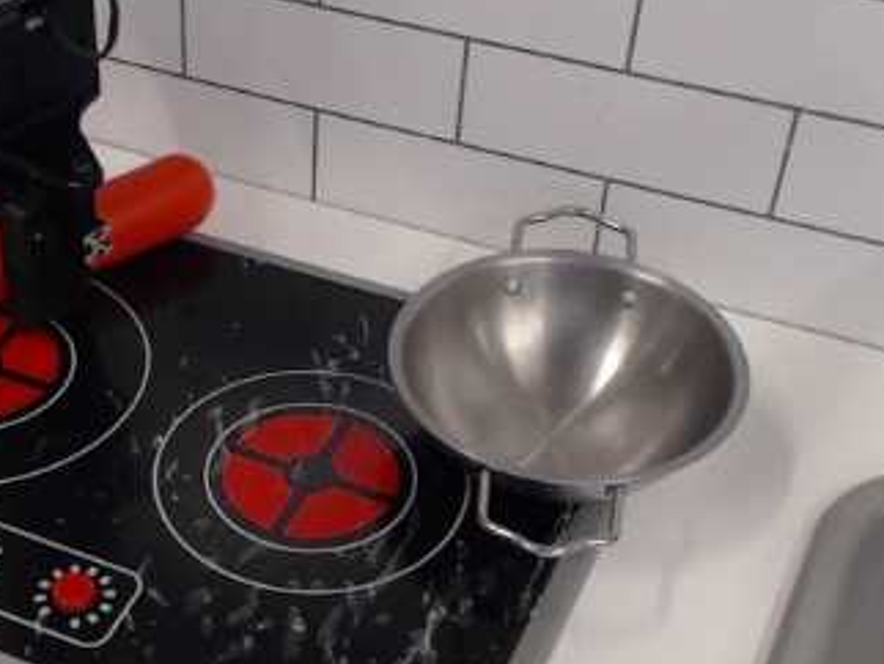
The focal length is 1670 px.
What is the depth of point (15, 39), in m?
0.484
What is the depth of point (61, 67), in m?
0.502
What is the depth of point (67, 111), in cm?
50.4
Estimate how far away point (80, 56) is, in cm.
50.5
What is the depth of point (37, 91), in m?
0.500
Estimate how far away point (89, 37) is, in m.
0.504
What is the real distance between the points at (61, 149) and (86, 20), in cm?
4.3
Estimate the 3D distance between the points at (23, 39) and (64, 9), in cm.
1.6
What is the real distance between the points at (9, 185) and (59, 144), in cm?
2.8
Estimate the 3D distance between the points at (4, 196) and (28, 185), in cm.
1.3
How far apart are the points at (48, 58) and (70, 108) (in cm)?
1.7
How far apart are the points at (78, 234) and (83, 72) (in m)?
0.053
